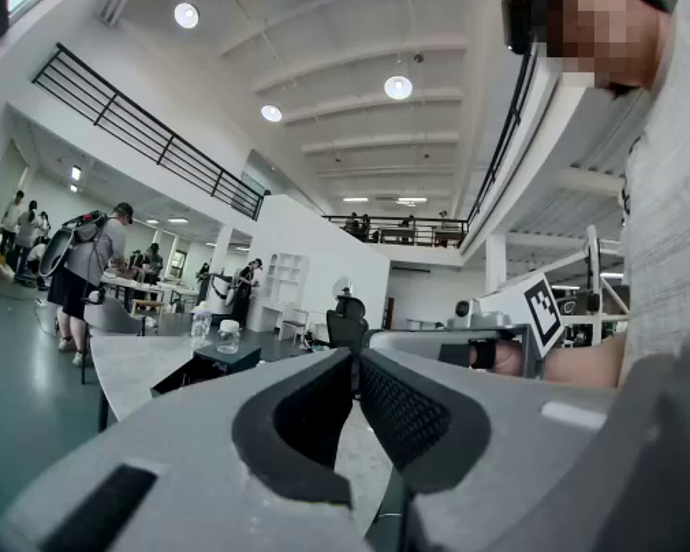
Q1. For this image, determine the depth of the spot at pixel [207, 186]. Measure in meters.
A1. 4.1 m

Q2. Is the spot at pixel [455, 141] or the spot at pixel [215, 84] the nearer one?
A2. the spot at pixel [215, 84]

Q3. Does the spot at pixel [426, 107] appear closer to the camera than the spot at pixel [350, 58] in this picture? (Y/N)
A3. N

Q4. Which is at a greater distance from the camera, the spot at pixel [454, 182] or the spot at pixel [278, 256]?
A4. the spot at pixel [454, 182]

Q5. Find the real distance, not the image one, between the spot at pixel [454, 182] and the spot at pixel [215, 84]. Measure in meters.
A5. 7.6 m

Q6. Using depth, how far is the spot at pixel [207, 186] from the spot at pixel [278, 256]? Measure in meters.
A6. 2.4 m

